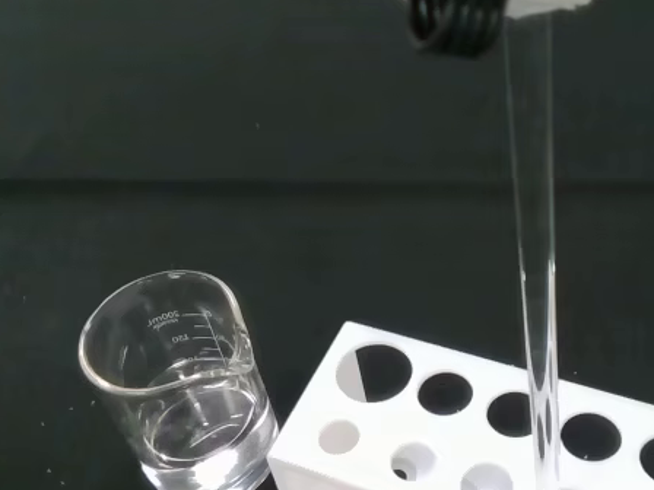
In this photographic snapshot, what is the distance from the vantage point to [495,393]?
13.55 inches

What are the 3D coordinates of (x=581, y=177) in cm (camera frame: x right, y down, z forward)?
(16.0, -4.3, 55.4)

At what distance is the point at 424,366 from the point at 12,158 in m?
0.411

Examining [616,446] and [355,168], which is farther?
[355,168]

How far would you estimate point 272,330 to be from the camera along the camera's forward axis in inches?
19.84

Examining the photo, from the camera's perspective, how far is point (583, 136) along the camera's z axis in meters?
0.582

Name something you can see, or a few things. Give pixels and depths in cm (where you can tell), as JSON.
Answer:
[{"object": "clear glass rod", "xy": [535, 293]}, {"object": "white test tube rack", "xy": [527, 483], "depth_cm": 31.4}, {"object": "small glass beaker", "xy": [184, 387]}]

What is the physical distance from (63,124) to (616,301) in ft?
1.376

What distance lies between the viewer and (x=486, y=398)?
0.342 metres

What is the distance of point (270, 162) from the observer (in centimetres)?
60.9

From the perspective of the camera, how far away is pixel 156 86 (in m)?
0.693

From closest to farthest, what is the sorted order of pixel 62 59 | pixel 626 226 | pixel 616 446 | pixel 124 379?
1. pixel 616 446
2. pixel 124 379
3. pixel 626 226
4. pixel 62 59

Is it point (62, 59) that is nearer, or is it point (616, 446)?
point (616, 446)

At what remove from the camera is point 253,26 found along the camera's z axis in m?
0.736

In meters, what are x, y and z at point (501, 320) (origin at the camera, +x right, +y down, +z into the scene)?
(0.096, 0.041, 0.484)

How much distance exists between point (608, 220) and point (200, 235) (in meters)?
0.251

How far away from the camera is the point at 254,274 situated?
536mm
